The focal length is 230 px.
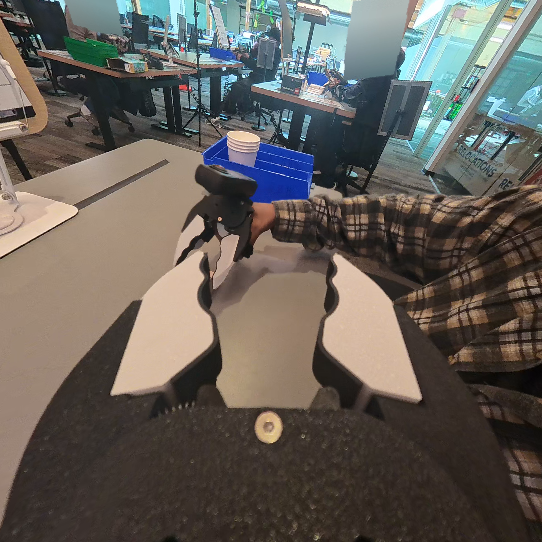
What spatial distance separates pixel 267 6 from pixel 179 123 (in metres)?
4.38

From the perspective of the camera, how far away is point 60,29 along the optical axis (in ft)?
7.30

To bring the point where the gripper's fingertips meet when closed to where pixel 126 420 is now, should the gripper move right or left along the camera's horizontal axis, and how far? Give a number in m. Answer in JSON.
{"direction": "left", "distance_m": 0.033}

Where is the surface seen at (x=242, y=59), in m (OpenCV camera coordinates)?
(-0.452, -3.331, 3.585)

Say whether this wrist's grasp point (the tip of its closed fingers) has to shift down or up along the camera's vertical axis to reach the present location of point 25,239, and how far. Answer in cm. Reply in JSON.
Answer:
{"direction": "up", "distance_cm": 4.6}

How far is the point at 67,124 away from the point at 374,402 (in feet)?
12.80

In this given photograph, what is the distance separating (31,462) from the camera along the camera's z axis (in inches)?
1.83

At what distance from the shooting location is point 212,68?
9.948ft

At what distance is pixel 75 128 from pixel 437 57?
235.26 inches

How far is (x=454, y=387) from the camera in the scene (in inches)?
2.43

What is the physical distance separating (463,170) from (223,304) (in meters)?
4.00

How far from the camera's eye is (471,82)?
11.970 ft

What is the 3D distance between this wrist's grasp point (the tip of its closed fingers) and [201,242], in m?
0.28

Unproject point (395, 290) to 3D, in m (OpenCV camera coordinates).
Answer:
(0.305, 0.047, 0.557)

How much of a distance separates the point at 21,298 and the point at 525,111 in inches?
156.05

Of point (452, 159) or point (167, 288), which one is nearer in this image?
point (167, 288)

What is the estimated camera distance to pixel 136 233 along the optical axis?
1.570 ft

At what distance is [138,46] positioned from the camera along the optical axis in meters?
3.83

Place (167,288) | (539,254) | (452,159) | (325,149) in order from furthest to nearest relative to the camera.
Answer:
(452,159)
(325,149)
(539,254)
(167,288)

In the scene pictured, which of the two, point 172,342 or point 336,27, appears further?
point 336,27

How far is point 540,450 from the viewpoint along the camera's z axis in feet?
0.74

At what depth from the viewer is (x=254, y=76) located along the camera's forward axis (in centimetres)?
371.2

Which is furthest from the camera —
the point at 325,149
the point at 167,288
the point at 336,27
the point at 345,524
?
the point at 336,27

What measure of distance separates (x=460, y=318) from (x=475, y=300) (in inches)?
1.28

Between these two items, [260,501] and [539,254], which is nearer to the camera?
[260,501]

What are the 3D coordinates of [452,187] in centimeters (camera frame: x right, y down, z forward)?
(259.2, -119.4, 324.5)

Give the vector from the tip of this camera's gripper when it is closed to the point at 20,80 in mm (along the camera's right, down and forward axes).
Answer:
(-418, -310, 237)
